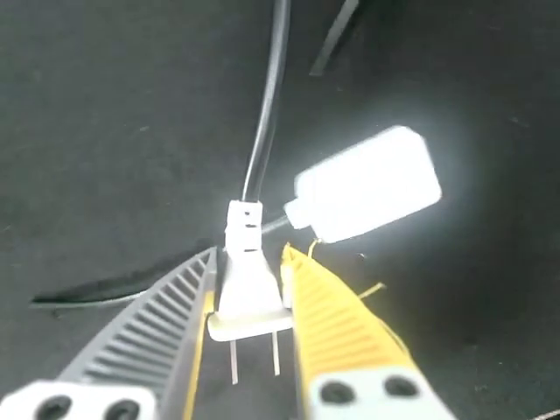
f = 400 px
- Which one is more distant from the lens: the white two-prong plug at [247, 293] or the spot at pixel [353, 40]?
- The spot at pixel [353, 40]
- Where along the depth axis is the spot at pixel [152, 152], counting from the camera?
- ~17.1 centimetres
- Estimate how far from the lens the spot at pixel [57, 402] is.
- ~6.9 centimetres
